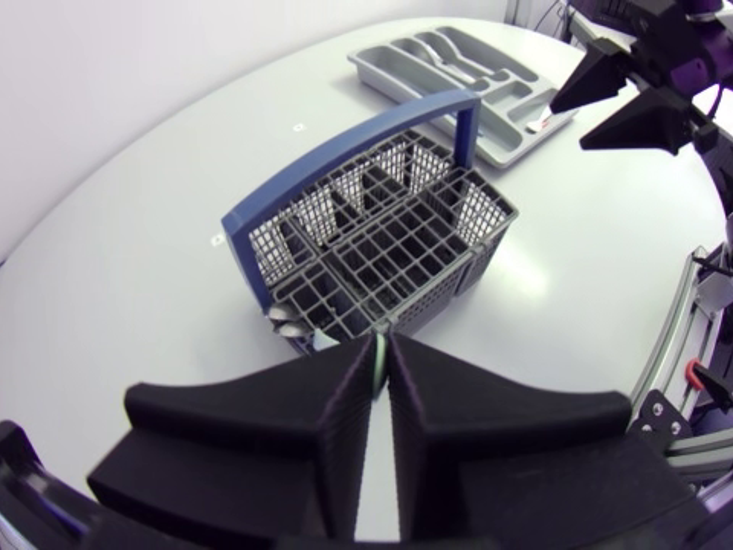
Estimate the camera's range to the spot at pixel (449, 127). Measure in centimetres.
46.5
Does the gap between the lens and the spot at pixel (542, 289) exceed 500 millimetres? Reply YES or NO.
NO
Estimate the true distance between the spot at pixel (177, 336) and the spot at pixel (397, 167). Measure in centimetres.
31.6
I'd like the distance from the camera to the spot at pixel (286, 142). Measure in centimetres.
50.9
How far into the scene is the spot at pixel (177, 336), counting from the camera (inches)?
14.5
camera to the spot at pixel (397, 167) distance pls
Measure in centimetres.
32.1
